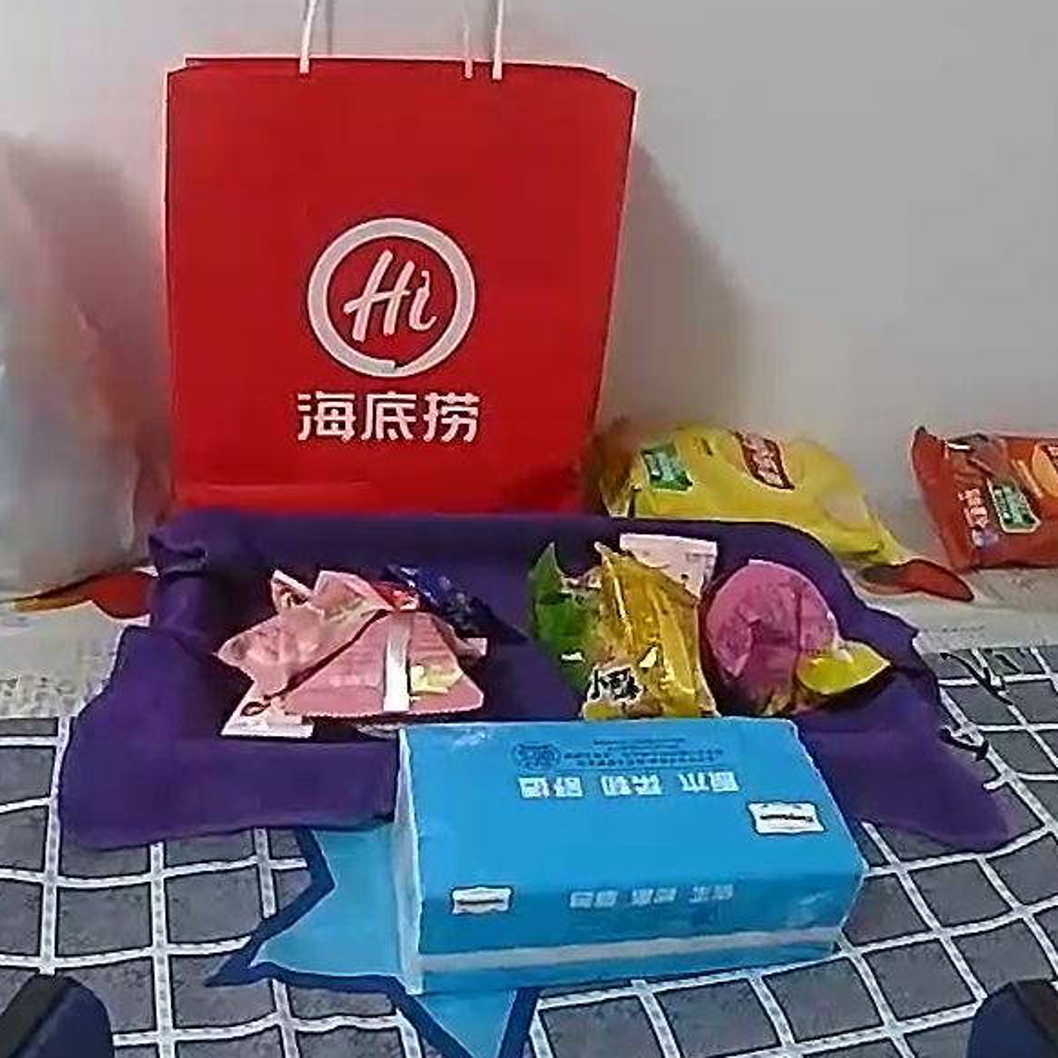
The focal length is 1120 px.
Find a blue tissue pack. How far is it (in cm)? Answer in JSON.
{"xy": [544, 848], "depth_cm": 36.4}
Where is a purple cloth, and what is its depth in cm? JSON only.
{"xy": [151, 766], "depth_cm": 41.1}
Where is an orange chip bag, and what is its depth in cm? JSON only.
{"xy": [998, 495], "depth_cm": 70.9}
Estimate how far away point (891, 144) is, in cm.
63.4
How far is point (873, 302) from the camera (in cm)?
70.1
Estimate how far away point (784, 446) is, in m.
0.712
